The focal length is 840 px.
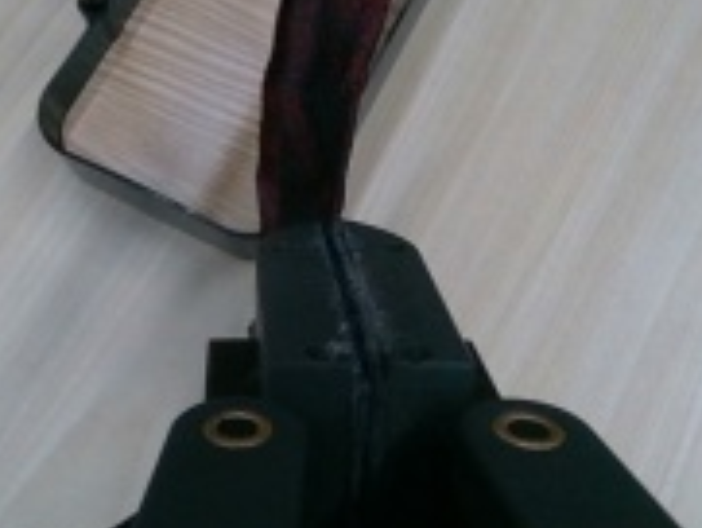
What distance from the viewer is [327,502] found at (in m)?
0.083

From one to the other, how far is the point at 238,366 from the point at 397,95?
23.4cm

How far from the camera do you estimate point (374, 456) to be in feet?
0.274

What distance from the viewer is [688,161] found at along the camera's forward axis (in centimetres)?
31.0

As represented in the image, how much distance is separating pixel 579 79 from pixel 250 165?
125mm

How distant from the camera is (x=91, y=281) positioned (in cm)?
29.0

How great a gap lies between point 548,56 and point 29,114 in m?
0.196

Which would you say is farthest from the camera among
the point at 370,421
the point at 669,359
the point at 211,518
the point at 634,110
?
the point at 634,110

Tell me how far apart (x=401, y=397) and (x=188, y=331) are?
21.3cm

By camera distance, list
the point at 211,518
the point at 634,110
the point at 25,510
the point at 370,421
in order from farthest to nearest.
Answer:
the point at 634,110 → the point at 25,510 → the point at 370,421 → the point at 211,518

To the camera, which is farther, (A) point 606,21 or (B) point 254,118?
(A) point 606,21

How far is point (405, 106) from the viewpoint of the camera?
1.025 feet

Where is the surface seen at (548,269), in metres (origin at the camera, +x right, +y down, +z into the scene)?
(0.066, 0.002, 0.298)

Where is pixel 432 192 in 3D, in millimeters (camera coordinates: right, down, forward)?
(28, -26, 304)

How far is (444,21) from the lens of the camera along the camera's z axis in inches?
12.71

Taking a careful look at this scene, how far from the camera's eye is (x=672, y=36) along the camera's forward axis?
0.324 m

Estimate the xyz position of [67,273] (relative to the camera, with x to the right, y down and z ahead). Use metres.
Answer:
(-0.101, 0.003, 0.291)

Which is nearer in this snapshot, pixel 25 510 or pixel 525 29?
pixel 25 510

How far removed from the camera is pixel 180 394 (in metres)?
0.281

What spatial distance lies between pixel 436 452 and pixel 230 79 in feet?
0.789

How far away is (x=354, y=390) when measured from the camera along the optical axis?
0.271ft

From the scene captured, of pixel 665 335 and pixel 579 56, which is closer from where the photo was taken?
pixel 665 335

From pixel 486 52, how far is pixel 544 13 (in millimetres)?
28
